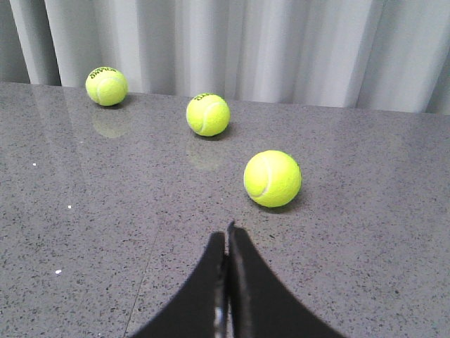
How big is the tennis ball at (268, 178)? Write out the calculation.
Actual span ≈ 6.5 cm
Opposite edges: (243, 178), (301, 178)
Apparent span = 301 - 243 = 58 px
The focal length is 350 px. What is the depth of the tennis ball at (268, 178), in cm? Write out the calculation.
Depth = focal length * actual span / apparent span = 350 * 6.5 / 58 = 39.2 cm
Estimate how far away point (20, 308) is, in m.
0.29
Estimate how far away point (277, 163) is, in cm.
38.4
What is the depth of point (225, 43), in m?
0.64
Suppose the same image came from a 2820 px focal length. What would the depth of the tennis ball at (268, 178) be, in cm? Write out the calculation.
Depth = focal length * actual span / apparent span = 2820 * 6.5 / 58 = 316.0 cm
